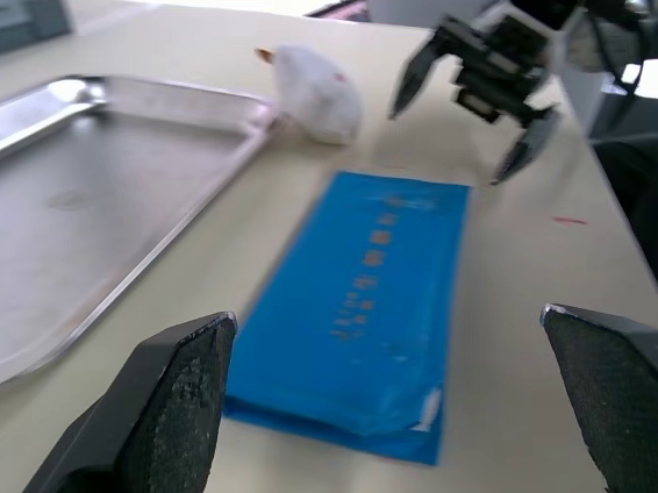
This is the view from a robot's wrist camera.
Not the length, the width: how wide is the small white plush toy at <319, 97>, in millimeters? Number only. 46
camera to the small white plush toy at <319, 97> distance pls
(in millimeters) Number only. 312
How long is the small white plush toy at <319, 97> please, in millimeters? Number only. 80
